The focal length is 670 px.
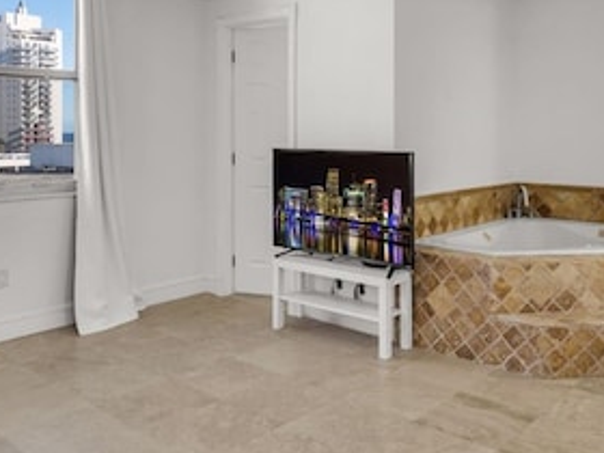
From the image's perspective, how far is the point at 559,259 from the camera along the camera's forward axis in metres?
3.78

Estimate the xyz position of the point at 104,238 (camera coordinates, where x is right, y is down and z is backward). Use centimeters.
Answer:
(-134, 6, -478)

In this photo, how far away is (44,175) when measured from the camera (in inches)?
187

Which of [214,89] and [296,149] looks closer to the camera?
[296,149]

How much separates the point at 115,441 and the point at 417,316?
6.22 ft

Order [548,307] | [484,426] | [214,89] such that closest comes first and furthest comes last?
[484,426] → [548,307] → [214,89]

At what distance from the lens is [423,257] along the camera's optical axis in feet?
13.5

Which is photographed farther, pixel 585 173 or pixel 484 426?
pixel 585 173

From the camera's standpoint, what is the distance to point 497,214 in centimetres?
506

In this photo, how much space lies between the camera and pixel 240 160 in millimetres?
5399

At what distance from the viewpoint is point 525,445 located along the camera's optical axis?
2890 millimetres

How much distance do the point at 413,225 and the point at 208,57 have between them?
2.48 meters

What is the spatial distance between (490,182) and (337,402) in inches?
93.4

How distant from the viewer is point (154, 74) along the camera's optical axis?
5.13 meters

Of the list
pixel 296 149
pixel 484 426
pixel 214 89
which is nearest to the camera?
pixel 484 426

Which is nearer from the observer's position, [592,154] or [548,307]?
[548,307]

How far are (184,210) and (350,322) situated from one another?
1.70m

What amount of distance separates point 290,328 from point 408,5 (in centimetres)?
230

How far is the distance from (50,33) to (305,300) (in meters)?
2.52

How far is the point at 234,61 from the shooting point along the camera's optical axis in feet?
17.4

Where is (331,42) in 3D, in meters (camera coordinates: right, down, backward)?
(0.21, -1.28, -4.53)

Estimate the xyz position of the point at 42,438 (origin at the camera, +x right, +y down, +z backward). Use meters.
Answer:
(-1.11, 0.90, -3.15)

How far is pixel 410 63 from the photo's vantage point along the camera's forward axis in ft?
14.1
